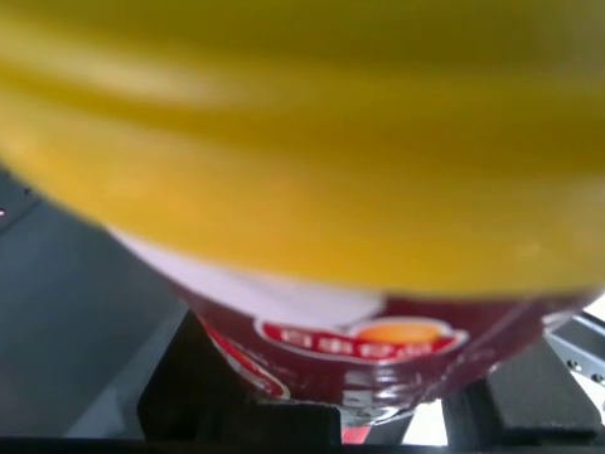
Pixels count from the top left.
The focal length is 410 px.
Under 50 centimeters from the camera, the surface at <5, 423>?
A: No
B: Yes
B
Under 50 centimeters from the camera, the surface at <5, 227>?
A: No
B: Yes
B
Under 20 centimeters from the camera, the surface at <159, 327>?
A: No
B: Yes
A
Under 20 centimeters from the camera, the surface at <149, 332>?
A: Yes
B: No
B
